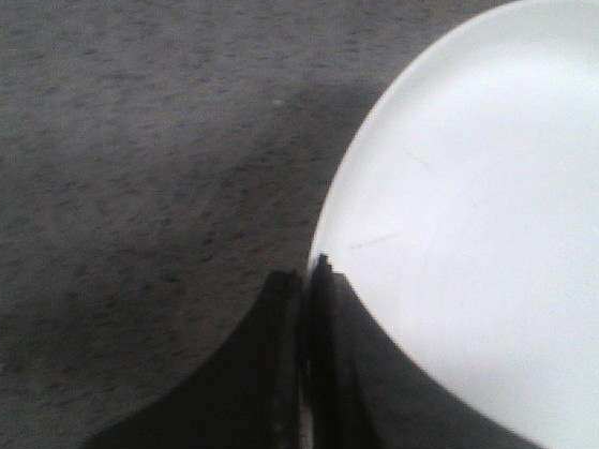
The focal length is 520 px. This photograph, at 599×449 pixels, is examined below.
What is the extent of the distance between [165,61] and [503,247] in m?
0.179

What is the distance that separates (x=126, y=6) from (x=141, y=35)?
0.017 m

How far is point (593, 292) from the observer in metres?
0.178

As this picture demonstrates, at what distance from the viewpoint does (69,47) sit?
0.792ft

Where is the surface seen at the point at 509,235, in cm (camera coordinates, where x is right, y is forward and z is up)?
(6.8, 17.1, -0.3)

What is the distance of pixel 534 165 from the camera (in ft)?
0.574

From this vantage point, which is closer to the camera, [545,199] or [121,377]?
[545,199]

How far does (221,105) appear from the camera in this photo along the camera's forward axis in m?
0.259

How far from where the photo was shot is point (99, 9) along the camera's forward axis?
0.251m

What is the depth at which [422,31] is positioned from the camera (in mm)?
317

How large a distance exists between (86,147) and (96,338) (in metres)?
0.082

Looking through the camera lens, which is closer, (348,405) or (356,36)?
(348,405)

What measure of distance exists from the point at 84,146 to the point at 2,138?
3.1 centimetres

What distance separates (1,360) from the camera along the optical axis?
0.667 ft

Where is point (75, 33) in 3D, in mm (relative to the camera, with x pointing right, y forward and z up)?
(-105, 244, 89)

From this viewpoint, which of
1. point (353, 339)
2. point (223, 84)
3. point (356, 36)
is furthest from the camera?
point (356, 36)

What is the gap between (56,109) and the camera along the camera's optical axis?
0.763 feet

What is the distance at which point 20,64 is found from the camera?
233mm

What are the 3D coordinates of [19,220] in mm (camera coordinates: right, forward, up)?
(-113, 217, 2)

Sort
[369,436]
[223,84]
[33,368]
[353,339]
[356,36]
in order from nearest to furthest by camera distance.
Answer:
1. [369,436]
2. [353,339]
3. [33,368]
4. [223,84]
5. [356,36]

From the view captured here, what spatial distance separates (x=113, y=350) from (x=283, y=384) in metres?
0.158

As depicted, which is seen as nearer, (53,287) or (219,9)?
(53,287)

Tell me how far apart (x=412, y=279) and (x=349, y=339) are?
76 millimetres
